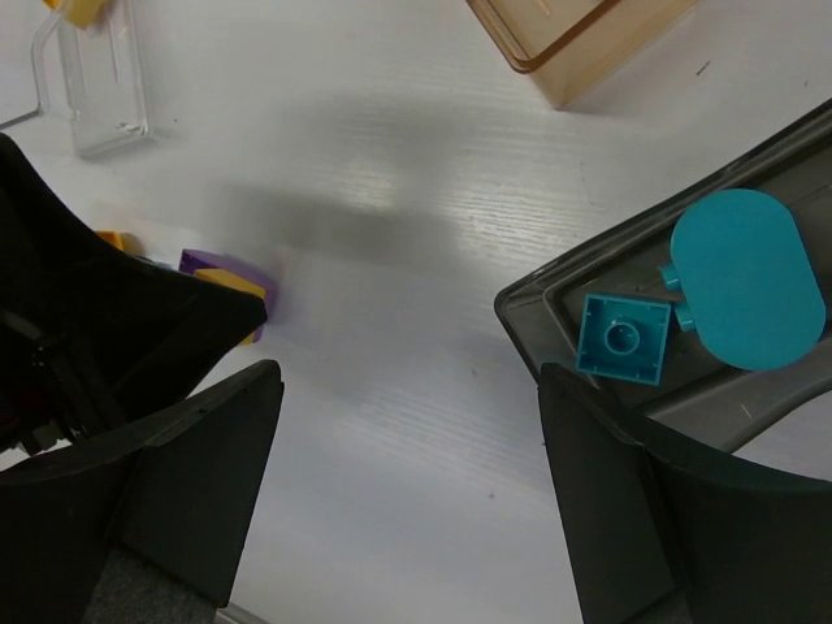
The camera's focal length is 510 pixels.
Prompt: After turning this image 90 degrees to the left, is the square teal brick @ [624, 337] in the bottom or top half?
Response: top

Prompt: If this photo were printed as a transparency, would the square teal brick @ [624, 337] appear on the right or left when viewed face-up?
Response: right

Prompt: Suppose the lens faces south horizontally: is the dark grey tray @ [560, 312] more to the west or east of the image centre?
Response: west

